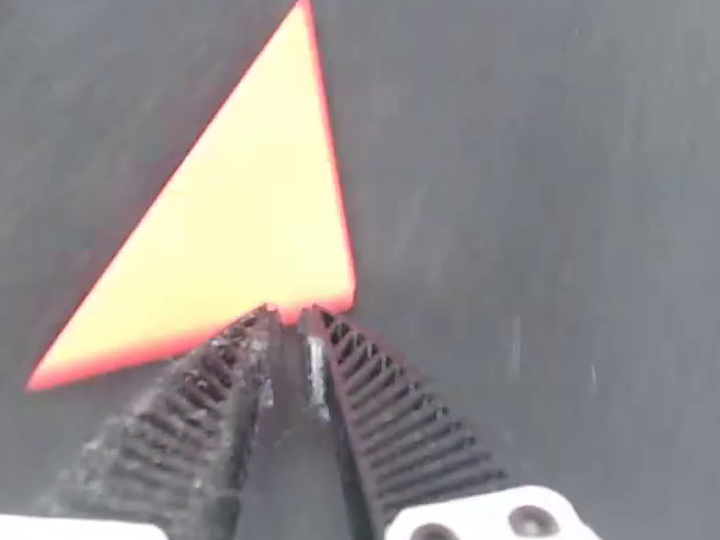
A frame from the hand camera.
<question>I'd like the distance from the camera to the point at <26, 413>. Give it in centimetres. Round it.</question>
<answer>Roughly 13 centimetres from the viewpoint.</answer>
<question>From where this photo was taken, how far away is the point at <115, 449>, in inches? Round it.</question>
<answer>Estimated at 3 inches.</answer>
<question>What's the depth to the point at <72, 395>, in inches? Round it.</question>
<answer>It's about 5 inches away.</answer>
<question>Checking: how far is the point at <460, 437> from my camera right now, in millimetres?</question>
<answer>93 millimetres.</answer>
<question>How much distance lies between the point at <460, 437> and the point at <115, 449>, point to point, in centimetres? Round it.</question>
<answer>Best guess: 5 centimetres.</answer>
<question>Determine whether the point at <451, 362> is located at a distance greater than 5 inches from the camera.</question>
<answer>Yes.</answer>
